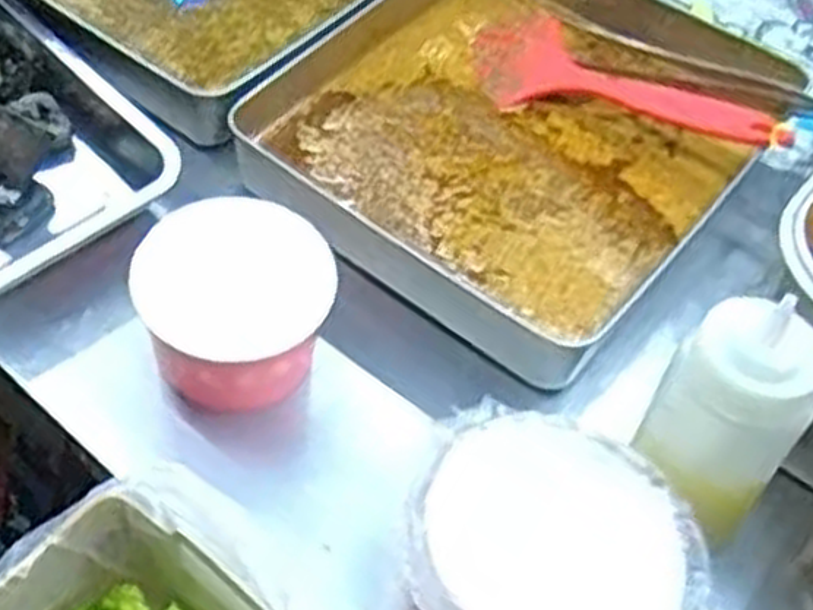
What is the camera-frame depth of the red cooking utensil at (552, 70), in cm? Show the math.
Opposite edges: (480, 80), (789, 126)
True size across the view ≈ 22.5 cm
Size in pixels = sqrt((789 - 480)^2 + (126 - 80)^2) = 312 px
Focal length ≈ 1090 px
Distance = focal length * true size / size in pixels = 1090 * 22.5 / 312 = 78.6 cm
